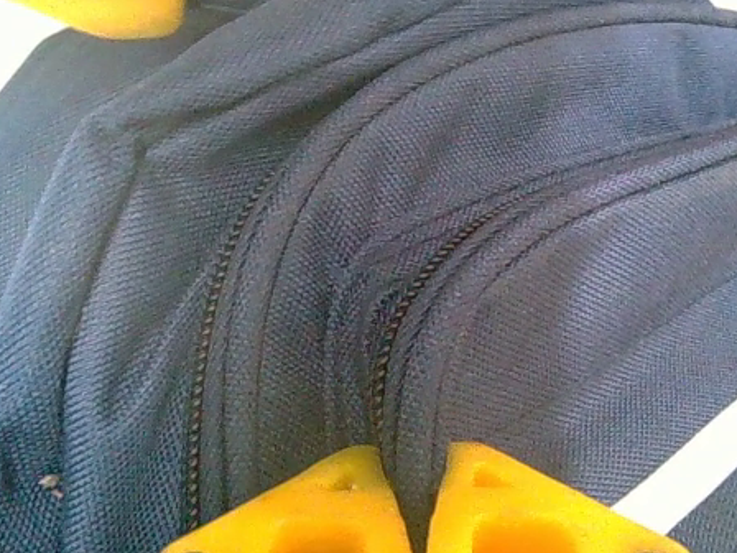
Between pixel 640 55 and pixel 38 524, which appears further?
pixel 640 55

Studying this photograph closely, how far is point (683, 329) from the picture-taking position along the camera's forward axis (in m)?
0.118

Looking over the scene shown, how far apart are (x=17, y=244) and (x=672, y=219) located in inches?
4.36

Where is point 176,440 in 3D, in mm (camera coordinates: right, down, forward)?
(-25, 22, 88)

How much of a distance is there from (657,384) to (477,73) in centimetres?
6.3

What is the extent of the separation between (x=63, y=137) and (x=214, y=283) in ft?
0.123

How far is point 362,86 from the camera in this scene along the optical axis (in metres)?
0.101

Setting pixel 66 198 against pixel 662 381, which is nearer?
pixel 66 198

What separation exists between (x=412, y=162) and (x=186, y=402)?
48 millimetres

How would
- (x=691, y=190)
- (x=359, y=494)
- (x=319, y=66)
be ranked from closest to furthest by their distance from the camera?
(x=359, y=494), (x=319, y=66), (x=691, y=190)

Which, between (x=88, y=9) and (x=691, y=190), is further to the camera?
(x=691, y=190)

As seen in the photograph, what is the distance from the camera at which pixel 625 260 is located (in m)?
0.110

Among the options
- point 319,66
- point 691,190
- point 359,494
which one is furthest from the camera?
point 691,190

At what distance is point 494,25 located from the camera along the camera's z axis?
11.1 centimetres

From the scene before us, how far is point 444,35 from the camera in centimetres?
10.6

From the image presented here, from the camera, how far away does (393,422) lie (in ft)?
0.274

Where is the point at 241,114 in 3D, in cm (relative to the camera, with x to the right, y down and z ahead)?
(-1.8, -2.3, 9.3)

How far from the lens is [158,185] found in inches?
3.50

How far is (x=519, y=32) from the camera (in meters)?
0.111

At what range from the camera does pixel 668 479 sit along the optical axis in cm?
11.1

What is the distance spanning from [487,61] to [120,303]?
0.225 feet

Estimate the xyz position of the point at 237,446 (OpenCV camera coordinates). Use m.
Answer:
(-0.017, 0.023, 0.088)

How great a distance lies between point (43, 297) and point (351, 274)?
0.040 metres
